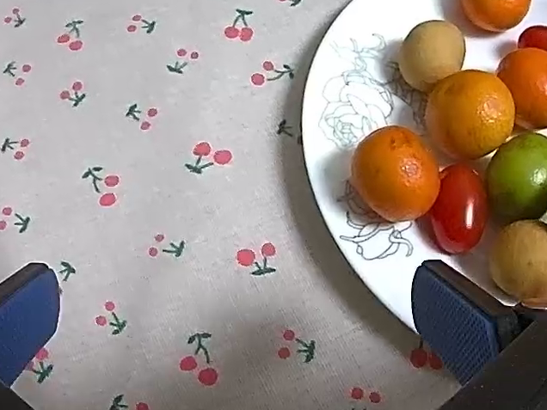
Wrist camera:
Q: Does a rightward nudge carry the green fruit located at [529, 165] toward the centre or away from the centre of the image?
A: away from the centre
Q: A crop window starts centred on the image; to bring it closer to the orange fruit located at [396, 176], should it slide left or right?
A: right
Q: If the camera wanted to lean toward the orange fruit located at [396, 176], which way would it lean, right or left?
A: right
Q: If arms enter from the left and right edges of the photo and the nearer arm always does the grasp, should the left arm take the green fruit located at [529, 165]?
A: no
